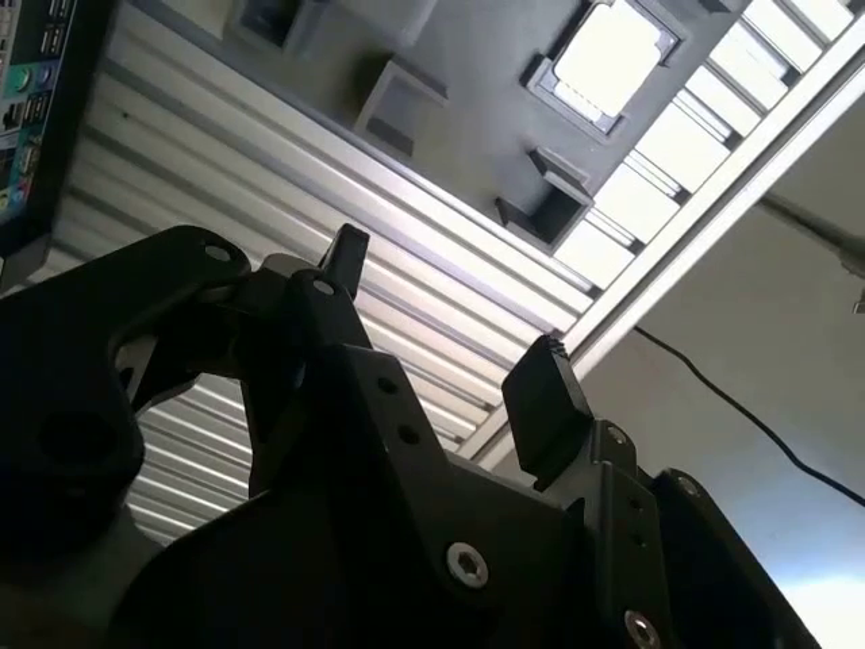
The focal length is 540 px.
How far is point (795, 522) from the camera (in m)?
1.83
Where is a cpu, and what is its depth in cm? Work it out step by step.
Position in the image: (615, 56)
Opposite edges: (571, 38), (638, 89)
Size in pixels = √((638 − 571)² + (89 − 38)²) = 84 px
True size ≈ 4.3 cm
Distance = focal length × true size / size in pixels = 540 × 4.3 / 84 = 27.6 cm
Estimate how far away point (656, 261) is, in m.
0.35
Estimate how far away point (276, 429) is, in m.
0.09
